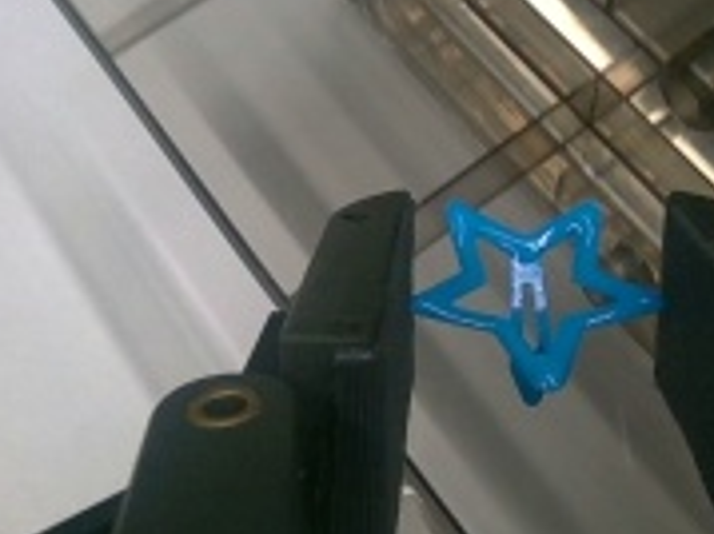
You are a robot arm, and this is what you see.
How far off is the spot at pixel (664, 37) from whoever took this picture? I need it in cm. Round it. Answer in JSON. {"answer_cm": 12}
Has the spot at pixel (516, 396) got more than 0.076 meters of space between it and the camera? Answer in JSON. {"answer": true}
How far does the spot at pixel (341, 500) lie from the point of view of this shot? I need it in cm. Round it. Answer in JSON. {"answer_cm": 7}
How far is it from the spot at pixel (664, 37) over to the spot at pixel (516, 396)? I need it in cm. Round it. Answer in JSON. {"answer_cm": 9}
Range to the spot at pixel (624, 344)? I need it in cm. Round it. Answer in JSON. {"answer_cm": 18}
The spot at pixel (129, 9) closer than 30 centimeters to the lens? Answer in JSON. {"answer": true}
